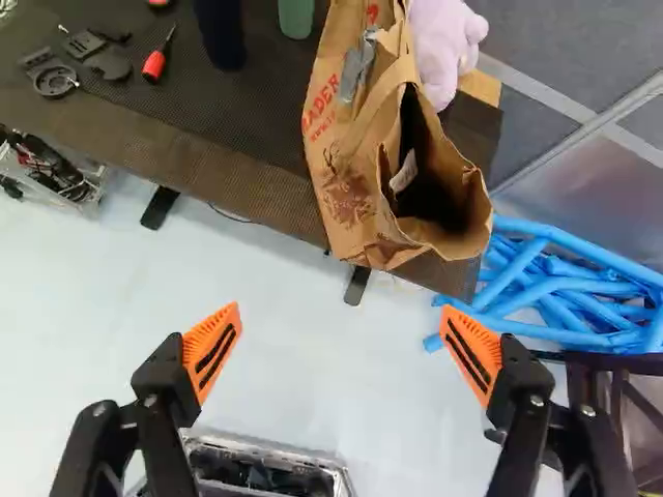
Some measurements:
(1) For this image, determine the depth of the dark-topped table at (x=229, y=171). I need it in cm. Roughly is fine.
Solution: 45 cm.
(2) I want the depth gap: how far behind the brown paper bag at (x=357, y=198) is the tan block at (x=479, y=87)? I need it in cm. Roughly is fine.
Solution: 22 cm.
(3) How far is the spot at (x=352, y=140) from me, looking through this camera? I need it in cm. Roughly is fine.
Solution: 34 cm.
(4) Depth estimate for the spot at (x=103, y=459), please. I need it in cm. Roughly is fine.
Solution: 9 cm.
(5) Tell me if the spot at (x=168, y=309) is nearer to the camera than 220 cm. Yes or no?
Solution: Yes.
